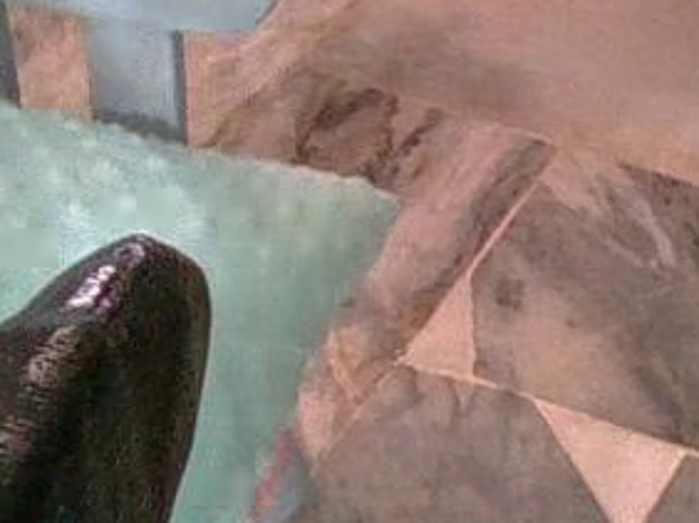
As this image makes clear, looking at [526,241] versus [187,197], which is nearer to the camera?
[187,197]

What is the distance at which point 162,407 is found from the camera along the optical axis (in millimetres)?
90

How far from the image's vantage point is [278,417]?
408mm

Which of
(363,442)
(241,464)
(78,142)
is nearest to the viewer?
(241,464)

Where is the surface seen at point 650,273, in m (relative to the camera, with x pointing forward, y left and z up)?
(0.999, -0.304, -0.014)

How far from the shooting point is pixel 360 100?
45.08 inches

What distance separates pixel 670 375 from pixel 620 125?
325 millimetres

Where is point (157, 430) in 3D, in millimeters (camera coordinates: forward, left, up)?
(90, 16, -14)

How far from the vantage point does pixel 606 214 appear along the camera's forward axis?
104.6 cm

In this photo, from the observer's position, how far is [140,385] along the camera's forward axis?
84 millimetres

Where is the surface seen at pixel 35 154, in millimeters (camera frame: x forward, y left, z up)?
(453, 135, 46)

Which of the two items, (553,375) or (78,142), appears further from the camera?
(553,375)

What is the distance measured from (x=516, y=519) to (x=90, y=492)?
81.9cm

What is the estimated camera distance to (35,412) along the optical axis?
2.78 inches

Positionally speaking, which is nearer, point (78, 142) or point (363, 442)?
point (78, 142)

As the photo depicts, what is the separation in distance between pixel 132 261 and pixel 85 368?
0.055 ft

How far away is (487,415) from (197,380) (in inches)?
32.60

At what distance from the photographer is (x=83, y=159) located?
45.2 cm

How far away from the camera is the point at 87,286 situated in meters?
0.087

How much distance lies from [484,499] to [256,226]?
1.628ft

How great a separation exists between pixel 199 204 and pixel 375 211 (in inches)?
3.44

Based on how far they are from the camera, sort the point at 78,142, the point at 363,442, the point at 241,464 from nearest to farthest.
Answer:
the point at 241,464 → the point at 78,142 → the point at 363,442

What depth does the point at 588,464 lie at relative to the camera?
879mm
